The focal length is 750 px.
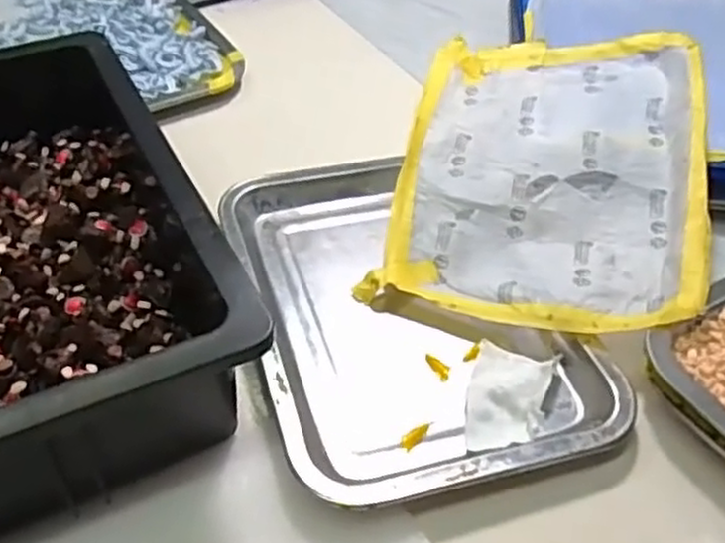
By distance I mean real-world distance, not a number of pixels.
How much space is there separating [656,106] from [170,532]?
414 mm

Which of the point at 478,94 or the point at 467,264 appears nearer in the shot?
the point at 467,264

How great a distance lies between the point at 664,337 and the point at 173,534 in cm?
26.9

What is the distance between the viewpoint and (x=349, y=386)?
41.6 centimetres

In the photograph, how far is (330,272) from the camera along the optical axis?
483 mm

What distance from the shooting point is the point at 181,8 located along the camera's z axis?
680 mm

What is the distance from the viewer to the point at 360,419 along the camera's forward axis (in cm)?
39.8

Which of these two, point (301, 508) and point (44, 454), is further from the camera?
point (301, 508)

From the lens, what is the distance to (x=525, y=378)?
407 millimetres

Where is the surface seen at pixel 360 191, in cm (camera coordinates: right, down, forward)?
(-0.2, -5.7, 53.6)

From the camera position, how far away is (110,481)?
341mm

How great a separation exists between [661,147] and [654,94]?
0.167 feet

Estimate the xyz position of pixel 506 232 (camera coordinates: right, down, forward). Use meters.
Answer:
(0.091, -0.025, 0.482)

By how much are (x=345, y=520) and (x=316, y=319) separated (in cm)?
13.2

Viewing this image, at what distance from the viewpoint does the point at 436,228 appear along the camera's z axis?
19.03 inches

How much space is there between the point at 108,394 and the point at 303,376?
0.441 feet

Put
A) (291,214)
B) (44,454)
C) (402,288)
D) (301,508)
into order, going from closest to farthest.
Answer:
(44,454), (301,508), (402,288), (291,214)

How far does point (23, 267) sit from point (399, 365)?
0.222m

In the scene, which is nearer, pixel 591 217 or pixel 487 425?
pixel 487 425

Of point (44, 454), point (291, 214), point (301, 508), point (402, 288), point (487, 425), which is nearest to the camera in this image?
point (44, 454)

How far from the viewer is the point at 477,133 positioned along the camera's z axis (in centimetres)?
52.7

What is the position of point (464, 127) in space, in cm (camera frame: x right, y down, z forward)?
(7.2, -10.2, 53.1)

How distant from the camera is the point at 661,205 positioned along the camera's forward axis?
0.477 metres
